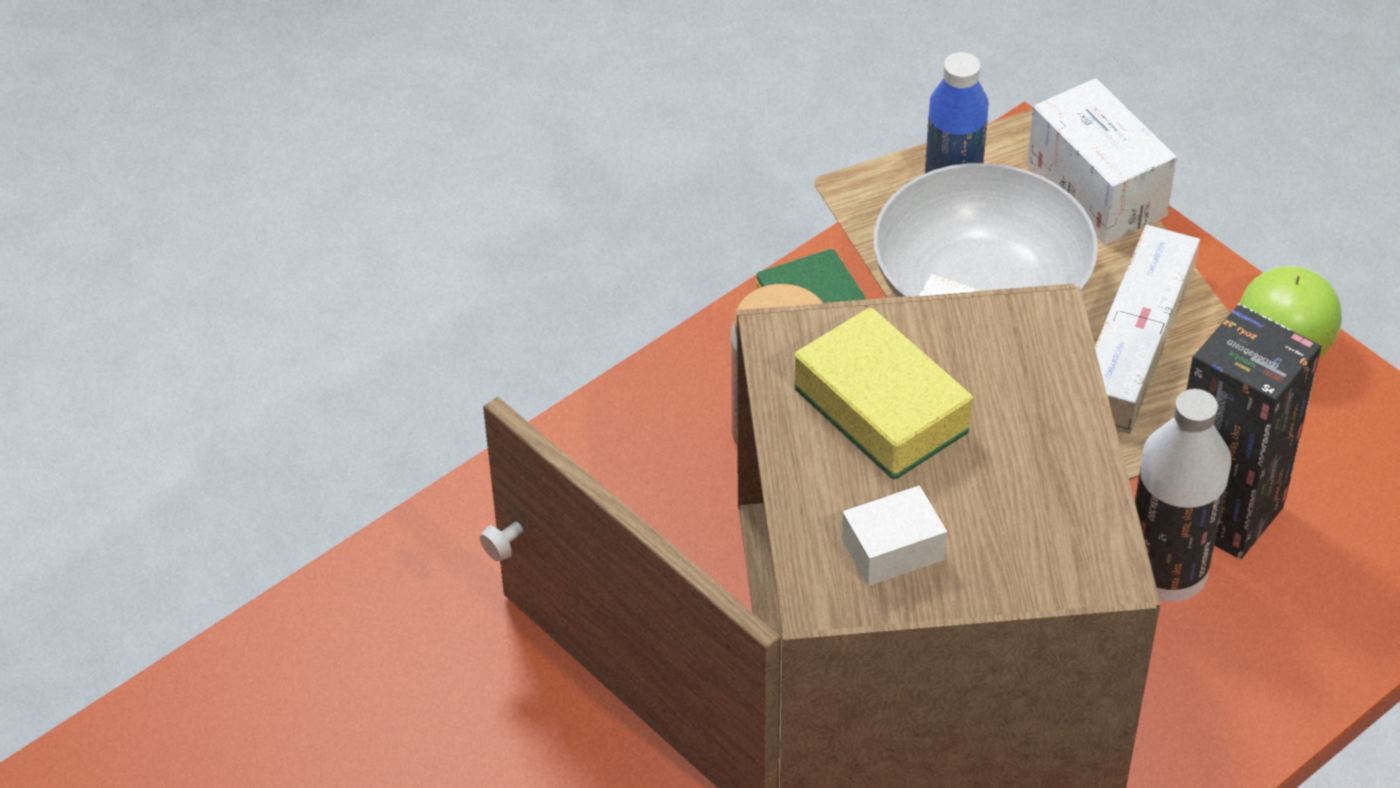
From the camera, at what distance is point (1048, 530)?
1.907 meters

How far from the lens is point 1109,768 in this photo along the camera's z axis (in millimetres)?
2006

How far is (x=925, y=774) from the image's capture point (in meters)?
1.989

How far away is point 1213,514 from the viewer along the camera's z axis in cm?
208.2

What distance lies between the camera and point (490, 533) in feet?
6.694

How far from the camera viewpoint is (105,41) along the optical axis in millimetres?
3994

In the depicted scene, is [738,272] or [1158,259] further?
[738,272]

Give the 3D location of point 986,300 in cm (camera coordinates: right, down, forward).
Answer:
(21.1, -6.9, 204.8)

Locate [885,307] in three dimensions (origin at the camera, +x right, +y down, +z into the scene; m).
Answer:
(0.136, -0.064, 2.045)

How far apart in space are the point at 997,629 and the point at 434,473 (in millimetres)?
1683

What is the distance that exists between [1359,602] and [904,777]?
16.20 inches

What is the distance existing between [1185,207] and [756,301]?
1.698 metres

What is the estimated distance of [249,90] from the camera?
3923 millimetres

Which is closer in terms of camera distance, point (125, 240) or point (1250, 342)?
point (1250, 342)

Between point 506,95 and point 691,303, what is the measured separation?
478mm

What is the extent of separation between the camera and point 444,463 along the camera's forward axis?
11.387 ft

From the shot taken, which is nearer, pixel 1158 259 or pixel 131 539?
pixel 1158 259
